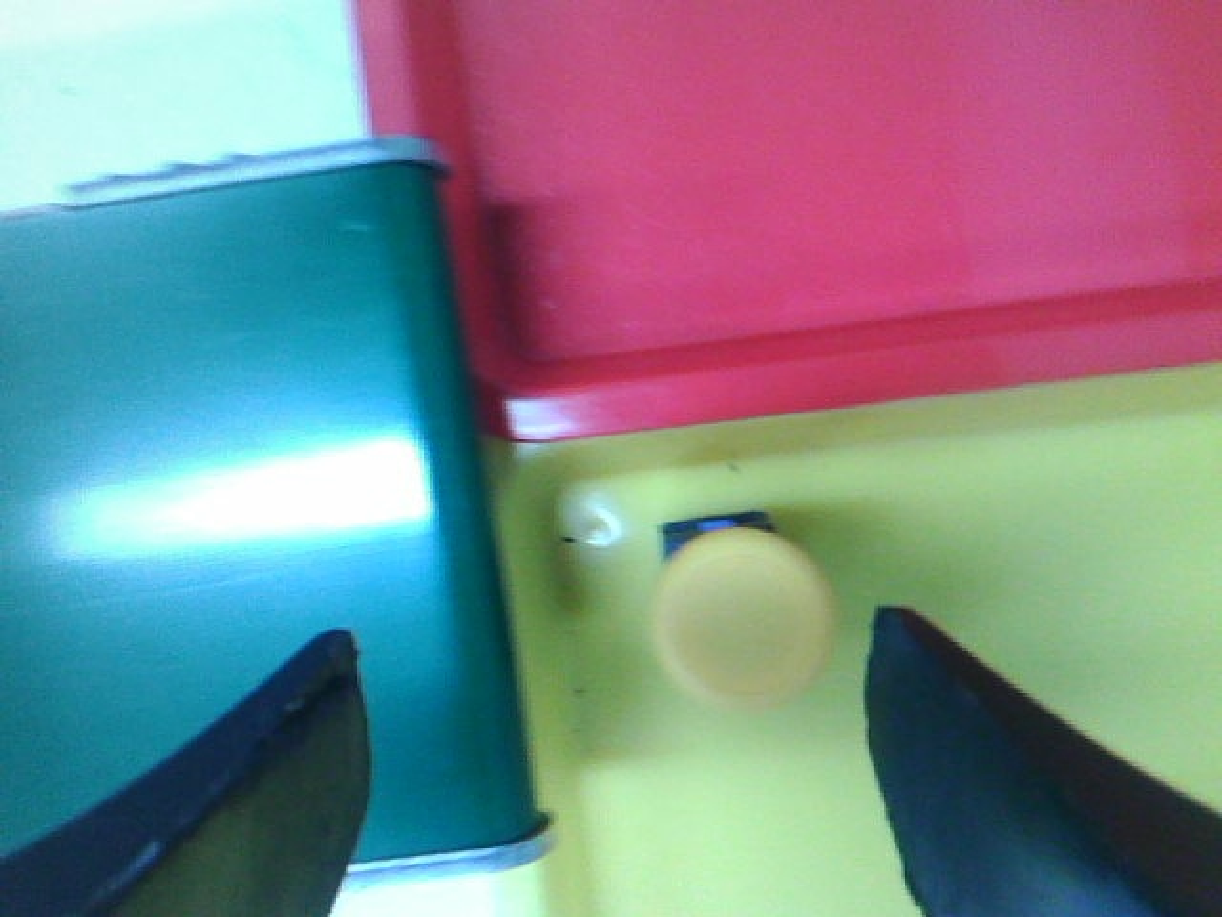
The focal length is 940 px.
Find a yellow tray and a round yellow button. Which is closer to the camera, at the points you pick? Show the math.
Yellow tray: pixel (1032, 518), depth ≈ 26.4 cm
Round yellow button: pixel (743, 616), depth ≈ 19.2 cm
Comparison: 19.2 < 26.4
Answer: round yellow button
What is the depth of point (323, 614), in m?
0.20
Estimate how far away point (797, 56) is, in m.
0.27
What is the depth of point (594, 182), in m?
0.27
